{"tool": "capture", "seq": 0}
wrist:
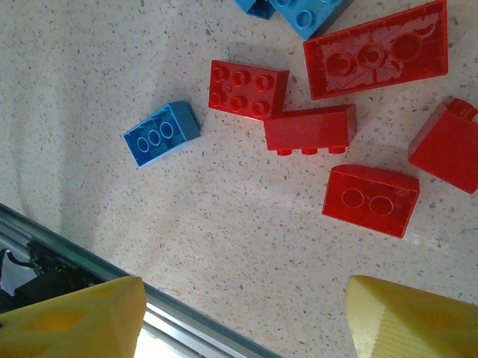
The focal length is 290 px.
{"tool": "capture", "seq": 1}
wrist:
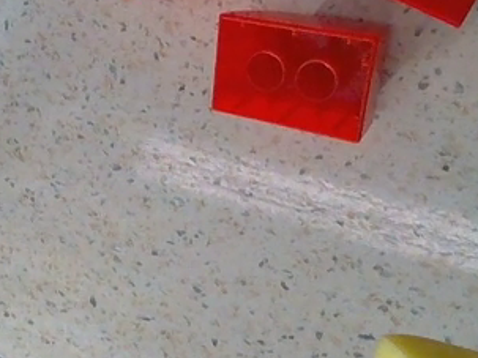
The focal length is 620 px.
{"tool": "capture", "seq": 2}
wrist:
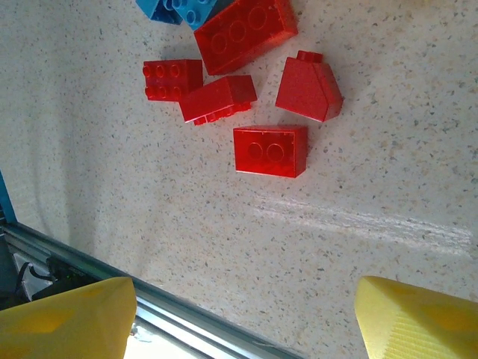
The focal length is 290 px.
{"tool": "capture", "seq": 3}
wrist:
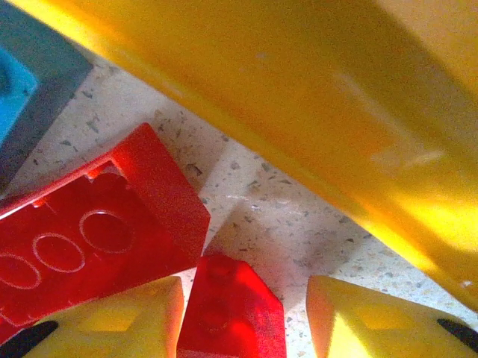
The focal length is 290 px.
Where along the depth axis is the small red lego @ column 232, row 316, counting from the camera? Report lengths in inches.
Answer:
3.1 inches
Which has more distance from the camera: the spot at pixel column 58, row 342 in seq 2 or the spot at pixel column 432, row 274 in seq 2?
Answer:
the spot at pixel column 432, row 274 in seq 2
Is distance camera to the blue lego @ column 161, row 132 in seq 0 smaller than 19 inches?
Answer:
yes
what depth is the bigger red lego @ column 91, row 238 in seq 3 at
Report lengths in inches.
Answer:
2.6 inches
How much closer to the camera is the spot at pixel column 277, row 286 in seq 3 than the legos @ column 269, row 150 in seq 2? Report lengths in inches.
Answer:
3.9 inches
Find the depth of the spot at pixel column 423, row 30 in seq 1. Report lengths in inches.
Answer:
7.5 inches
